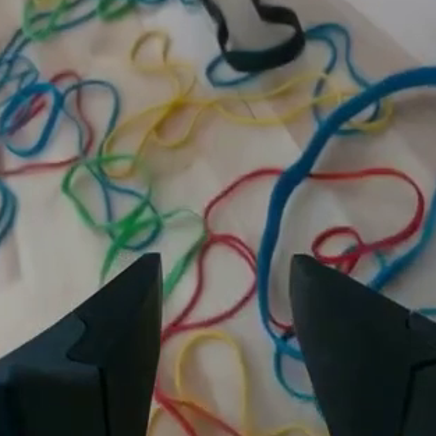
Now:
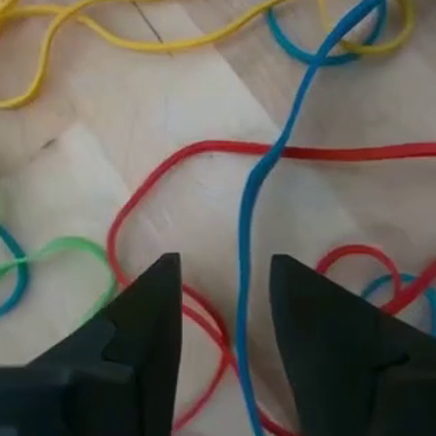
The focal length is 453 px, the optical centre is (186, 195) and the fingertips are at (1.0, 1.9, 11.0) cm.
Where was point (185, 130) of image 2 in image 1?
[258, 162]
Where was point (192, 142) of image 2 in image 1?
[260, 168]
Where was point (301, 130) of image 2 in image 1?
[321, 165]
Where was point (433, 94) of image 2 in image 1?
[401, 151]
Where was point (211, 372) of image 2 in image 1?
[245, 289]
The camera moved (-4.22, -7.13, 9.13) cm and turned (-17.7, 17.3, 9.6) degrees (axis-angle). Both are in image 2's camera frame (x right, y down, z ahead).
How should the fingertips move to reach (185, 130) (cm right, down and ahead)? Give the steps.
Same point in image 1: (258, 162)
Lens distortion: small
Corrected for the turn = (258, 162) rotated by (17.7, -17.3, -9.6) degrees = (100, 12)
Shift in y = 12 - 130 = -118 px
Pixels from centre = 12 - 195 = -183 px
Depth = (focal length · move down - pixels from centre · move ahead) / shift = (453 · (-7.13) - (-183) · 9.13) / (-118) = (-3229.89 - (-1670.79)) / (-118) = -1559.1 / (-118) = 13.2 cm
Right of the camera = (x - centre x) · depth / focal length = (185 - 186) · 13.2 / 453 = 0.0 cm
Down from the camera = (y - centre y) · depth / focal length = (130 - 195) · 13.2 / 453 = -1.9 cm
From the fingertips = (right, down, depth) - fingertips = (0.0, -1.9, 13.2) - (1.0, 1.9, 11.0) = (-1.0, -3.8, 2.2) cm
Between the fingers? no
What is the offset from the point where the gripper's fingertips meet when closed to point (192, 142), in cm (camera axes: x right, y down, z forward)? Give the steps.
Same point in image 1: (260, 168)
Lens distortion: small
Corrected for the turn = (260, 168) rotated by (17.7, -17.3, -9.6) degrees = (104, 19)
Shift in y = 19 - 142 = -123 px
Pixels from centre = 19 - 195 = -176 px
Depth = (focal length · move down - pixels from centre · move ahead) / shift = (453 · (-7.13) - (-176) · 9.13) / (-123) = (-3229.89 - (-1606.88)) / (-123) = -1623.01 / (-123) = 13.2 cm
Right of the camera = (x - centre x) · depth / focal length = (192 - 186) · 13.2 / 453 = 0.2 cm
Down from the camera = (y - centre y) · depth / focal length = (142 - 195) · 13.2 / 453 = -1.5 cm
From the fingertips = (right, down, depth) - fingertips = (0.2, -1.5, 13.2) - (1.0, 1.9, 11.0) = (-0.8, -3.4, 2.2) cm
Between the fingers? no
